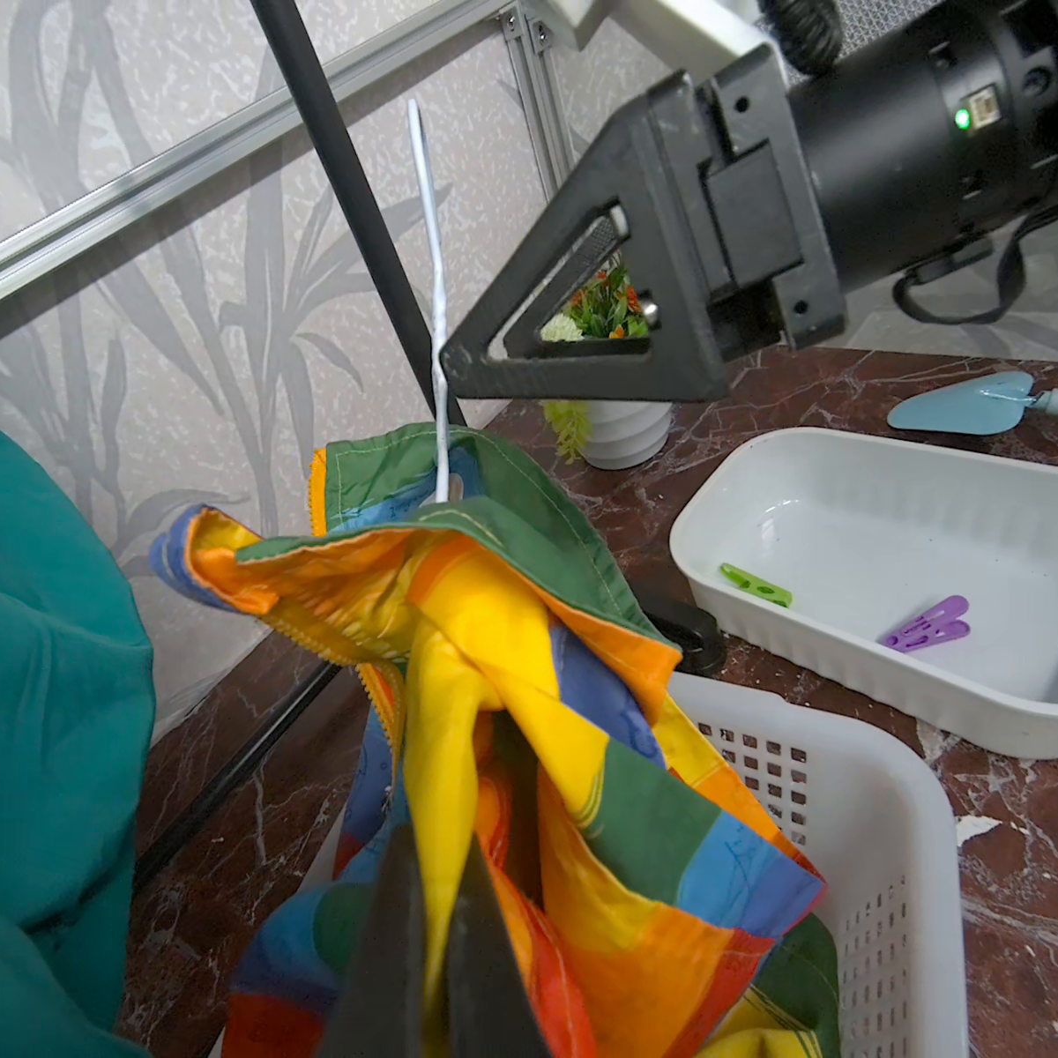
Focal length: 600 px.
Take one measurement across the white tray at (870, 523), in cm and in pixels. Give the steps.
Real size ≈ 16.8 cm
Opposite edges: (893, 705), (973, 453)
Size in pixels = √((973 − 893)² + (705 − 453)²) = 264 px
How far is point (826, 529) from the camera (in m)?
0.46
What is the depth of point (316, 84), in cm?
33.4
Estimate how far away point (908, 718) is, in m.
0.35
